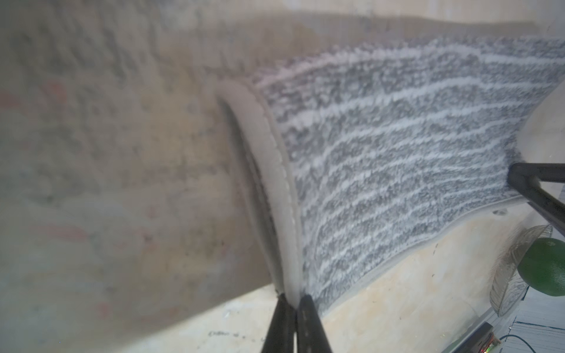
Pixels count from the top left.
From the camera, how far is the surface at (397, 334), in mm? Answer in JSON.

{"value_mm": 196}

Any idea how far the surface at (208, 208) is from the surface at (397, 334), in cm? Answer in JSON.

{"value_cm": 23}

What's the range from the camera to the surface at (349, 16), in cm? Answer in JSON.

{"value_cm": 7}

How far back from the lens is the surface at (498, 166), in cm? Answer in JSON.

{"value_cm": 14}

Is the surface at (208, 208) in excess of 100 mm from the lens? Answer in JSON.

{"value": false}

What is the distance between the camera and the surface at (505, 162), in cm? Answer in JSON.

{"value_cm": 14}

